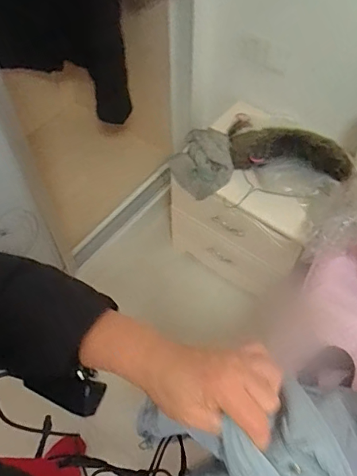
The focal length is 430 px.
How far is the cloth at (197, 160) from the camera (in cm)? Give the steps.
Edge pixels: (201, 128), (201, 200)
True span ≈ 21.7 cm
Apparent span = 200 − 128 = 72 px
Distance from the camera = focal length × true span ÷ apparent span = 430 × 21.7 ÷ 72 = 129.6 cm
